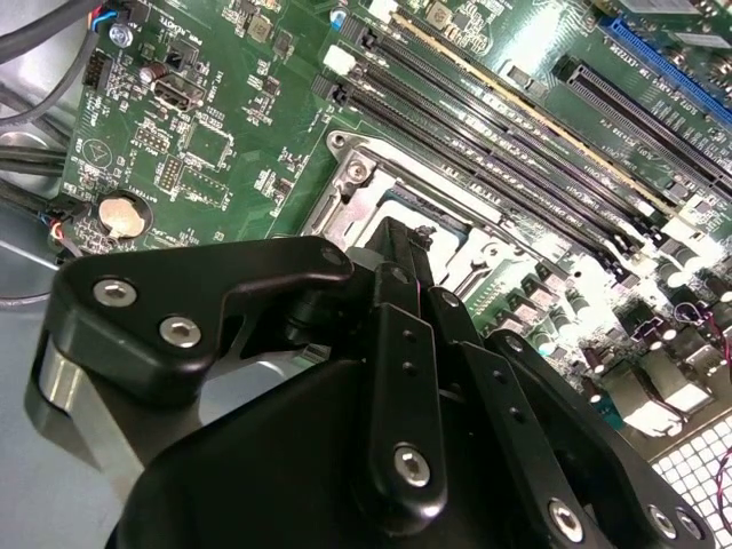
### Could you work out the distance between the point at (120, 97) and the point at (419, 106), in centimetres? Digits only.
11.8

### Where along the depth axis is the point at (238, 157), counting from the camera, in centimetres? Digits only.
18.8

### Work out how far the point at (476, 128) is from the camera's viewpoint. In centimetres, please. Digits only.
17.5

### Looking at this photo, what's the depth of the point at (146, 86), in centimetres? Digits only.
17.4

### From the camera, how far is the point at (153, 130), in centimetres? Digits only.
18.4

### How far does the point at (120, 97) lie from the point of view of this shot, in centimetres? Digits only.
17.7

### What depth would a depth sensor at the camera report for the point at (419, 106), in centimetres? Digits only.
17.1

